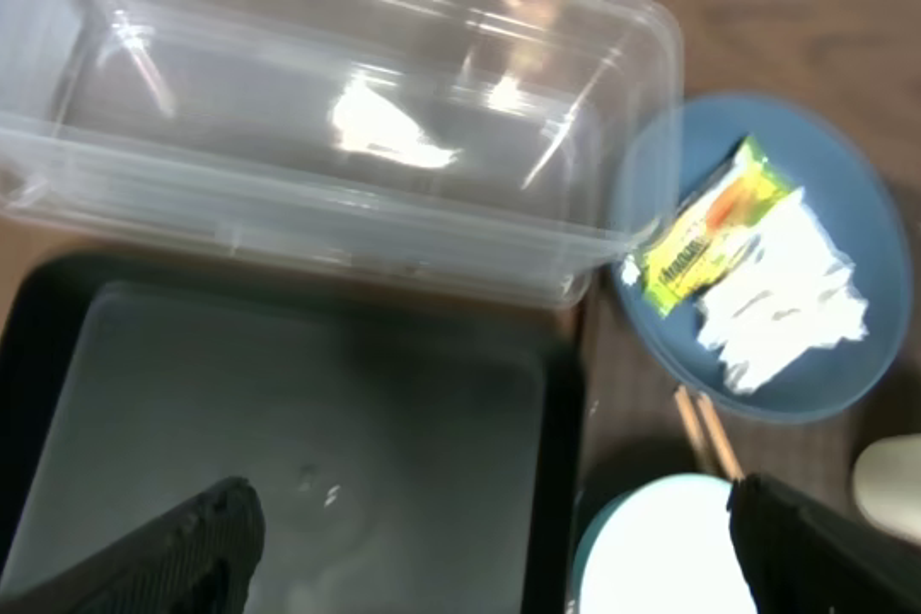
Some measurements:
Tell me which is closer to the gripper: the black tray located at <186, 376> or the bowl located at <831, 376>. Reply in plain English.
The answer is the black tray.

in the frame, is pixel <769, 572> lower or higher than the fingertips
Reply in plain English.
In the frame, pixel <769, 572> appears lower than the fingertips.

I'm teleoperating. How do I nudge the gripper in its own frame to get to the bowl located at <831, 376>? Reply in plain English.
The TCP reaches the bowl located at <831, 376> after a tool-frame translation of 207 mm right, 113 mm down and 212 mm forward.

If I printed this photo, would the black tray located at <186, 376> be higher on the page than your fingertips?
Yes.

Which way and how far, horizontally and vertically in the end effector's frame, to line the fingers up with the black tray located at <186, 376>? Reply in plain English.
It's 158 mm left and 85 mm down in the gripper's frame.

